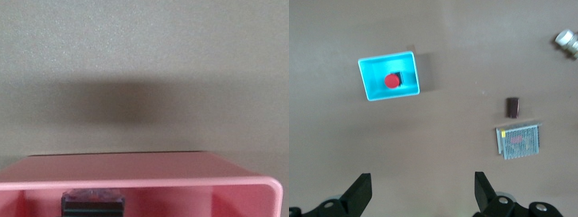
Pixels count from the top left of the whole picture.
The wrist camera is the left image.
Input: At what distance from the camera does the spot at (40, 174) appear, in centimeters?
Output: around 14.6 centimeters
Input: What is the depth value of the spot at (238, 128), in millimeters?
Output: around 209 millimeters
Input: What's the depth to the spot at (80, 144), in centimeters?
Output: around 20.0 centimeters
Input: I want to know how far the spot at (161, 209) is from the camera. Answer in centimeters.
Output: around 21.0 centimeters
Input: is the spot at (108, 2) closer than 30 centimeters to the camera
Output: yes
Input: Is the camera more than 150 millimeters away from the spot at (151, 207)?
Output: yes
